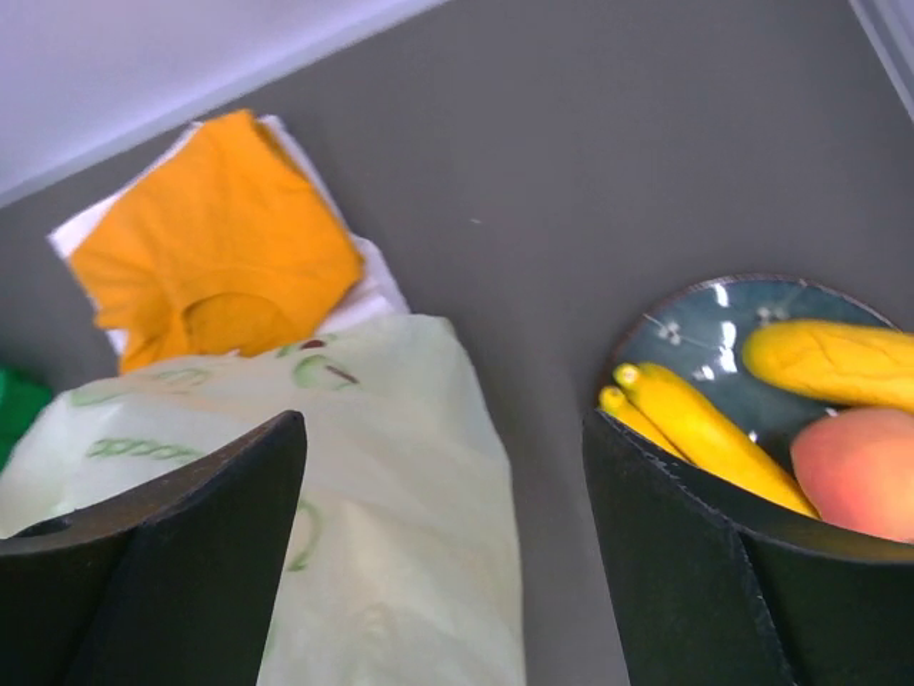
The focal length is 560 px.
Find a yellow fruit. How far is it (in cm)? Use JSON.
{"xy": [826, 360], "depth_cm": 32.3}
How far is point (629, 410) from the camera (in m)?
0.35
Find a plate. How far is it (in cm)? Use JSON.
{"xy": [693, 335], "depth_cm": 38.9}
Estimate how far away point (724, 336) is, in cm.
38.5
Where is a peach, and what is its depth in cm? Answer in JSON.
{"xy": [854, 456], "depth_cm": 28.7}
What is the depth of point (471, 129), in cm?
48.7
